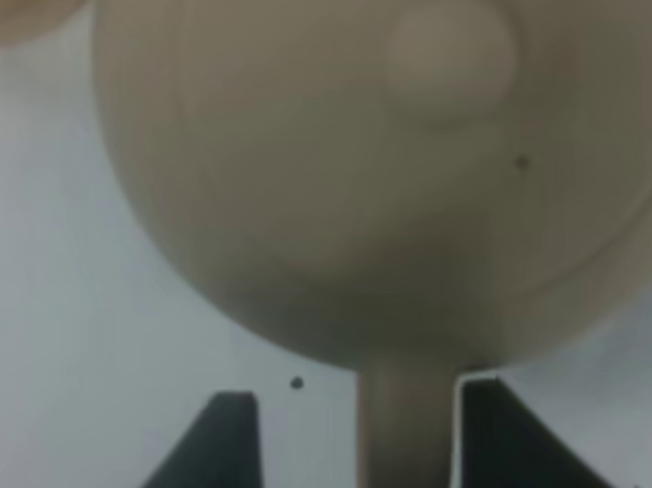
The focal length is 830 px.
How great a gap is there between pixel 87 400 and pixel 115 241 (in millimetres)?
34

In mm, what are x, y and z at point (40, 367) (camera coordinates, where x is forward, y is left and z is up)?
(173, 59, -25)

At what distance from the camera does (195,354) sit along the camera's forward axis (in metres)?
0.168

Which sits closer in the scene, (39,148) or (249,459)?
(249,459)

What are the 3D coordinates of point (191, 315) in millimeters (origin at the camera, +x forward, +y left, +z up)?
(167, 27, -14)

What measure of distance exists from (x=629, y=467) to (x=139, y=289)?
0.332 feet

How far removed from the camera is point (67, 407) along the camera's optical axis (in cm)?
17.4

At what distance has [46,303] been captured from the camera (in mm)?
170

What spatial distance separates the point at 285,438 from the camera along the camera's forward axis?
6.70 inches

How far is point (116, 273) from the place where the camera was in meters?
0.166

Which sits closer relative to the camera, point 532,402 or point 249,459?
point 249,459

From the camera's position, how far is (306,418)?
0.169m

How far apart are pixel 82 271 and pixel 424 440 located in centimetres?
9.3

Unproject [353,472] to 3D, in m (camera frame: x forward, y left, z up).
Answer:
(0.171, -0.006, -0.046)

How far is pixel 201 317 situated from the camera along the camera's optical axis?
0.546ft

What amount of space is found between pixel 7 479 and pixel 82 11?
9.9 centimetres

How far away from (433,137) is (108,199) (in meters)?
0.085

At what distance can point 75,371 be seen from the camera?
172 mm

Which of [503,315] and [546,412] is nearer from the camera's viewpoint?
[503,315]

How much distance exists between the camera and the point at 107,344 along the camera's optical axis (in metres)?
0.170
